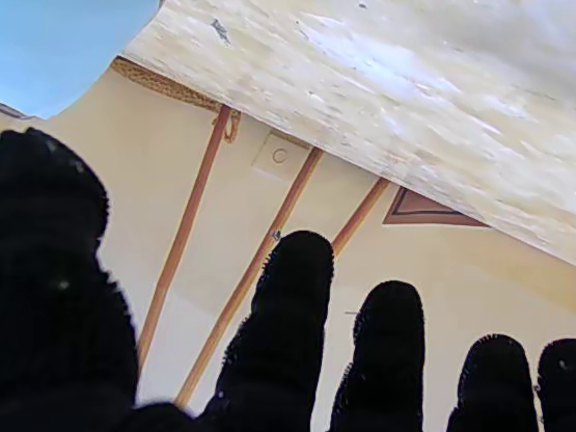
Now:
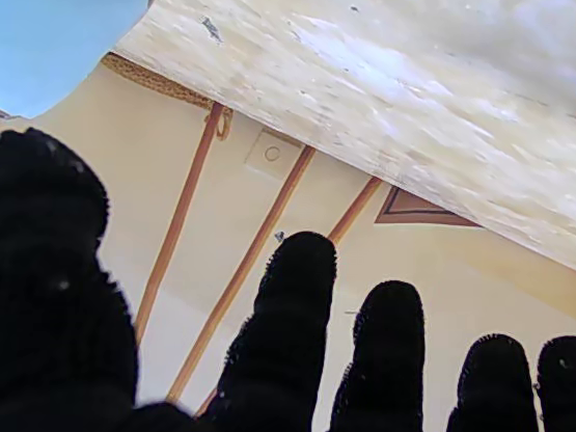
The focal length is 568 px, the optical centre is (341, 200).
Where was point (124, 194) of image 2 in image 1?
[129, 199]
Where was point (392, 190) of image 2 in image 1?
[400, 191]
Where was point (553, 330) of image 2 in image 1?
[557, 332]
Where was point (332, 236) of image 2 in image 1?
[339, 237]
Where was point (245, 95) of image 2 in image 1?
[253, 96]
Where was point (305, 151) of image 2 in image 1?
[313, 152]
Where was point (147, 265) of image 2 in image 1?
[157, 267]
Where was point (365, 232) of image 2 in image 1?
[373, 232]
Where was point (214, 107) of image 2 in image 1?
[222, 110]
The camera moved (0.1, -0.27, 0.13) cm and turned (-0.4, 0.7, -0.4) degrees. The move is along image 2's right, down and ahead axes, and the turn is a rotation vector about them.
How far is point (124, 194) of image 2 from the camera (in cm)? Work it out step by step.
Match in image 1: (129, 199)
Lens distortion: small
With the camera's turn undone = (129, 199) rotated by (0.4, -0.7, 0.4) degrees = (121, 194)
Parallax in x = 121 - 124 = -3 px, too small to triangulate
Depth by eye ≈ 56.2 cm
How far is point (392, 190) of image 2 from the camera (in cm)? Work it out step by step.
Match in image 1: (400, 191)
Lens distortion: small
With the camera's turn undone = (400, 191) rotated by (0.4, -0.7, 0.4) degrees = (393, 187)
Parallax in y = 187 - 190 = -3 px, too small to triangulate
Depth by eye ≈ 51.0 cm
